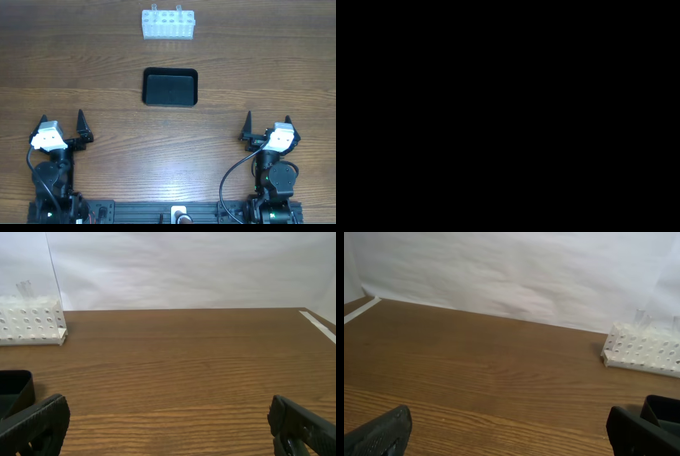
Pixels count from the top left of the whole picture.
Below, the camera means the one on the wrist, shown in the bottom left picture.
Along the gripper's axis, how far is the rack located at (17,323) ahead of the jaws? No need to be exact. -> Approximately 31 centimetres.
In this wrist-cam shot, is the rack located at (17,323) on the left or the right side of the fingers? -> From what I can see, left.
